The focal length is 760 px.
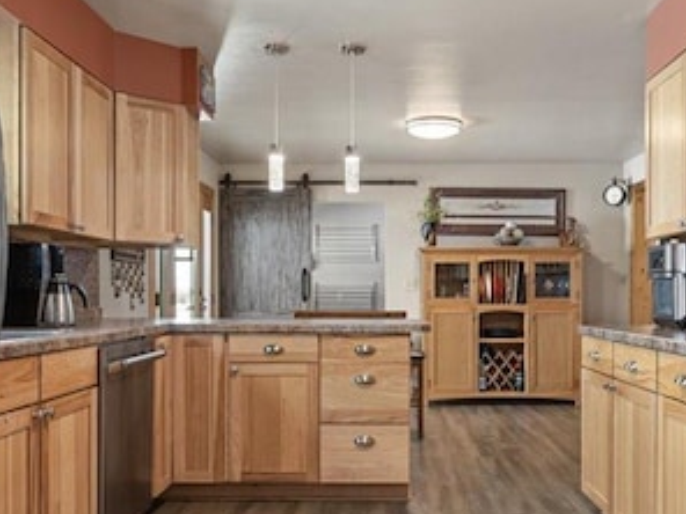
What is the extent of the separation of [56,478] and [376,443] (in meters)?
1.54

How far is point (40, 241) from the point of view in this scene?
141 inches

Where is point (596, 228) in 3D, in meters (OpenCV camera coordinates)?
(2.59, -0.29, 7.65)

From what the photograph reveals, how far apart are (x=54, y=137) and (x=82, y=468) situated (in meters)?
1.39

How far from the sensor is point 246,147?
7082 mm

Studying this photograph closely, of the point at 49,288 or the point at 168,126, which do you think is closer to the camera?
the point at 49,288

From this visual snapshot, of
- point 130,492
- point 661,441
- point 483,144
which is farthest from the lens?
point 483,144

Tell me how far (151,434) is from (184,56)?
2.03m

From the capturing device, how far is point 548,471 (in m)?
4.28

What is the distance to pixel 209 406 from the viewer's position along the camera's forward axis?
3697 mm

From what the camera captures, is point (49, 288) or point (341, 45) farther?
point (341, 45)

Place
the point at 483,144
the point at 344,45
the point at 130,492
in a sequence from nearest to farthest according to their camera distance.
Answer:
the point at 130,492, the point at 344,45, the point at 483,144

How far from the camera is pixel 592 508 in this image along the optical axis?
3490 mm

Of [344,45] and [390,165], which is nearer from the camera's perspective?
[344,45]

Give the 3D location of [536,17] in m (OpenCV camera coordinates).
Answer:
(0.94, -1.16, 3.70)

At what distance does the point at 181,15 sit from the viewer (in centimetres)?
375

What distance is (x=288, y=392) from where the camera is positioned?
365cm

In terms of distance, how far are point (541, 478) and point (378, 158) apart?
13.7 ft

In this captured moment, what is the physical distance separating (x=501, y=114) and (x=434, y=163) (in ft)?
6.70

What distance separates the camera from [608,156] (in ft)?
24.2

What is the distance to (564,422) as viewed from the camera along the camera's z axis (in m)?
5.88

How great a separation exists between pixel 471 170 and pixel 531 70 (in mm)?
3160

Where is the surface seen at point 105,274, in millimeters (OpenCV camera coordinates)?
(-1344, 103, 4442)
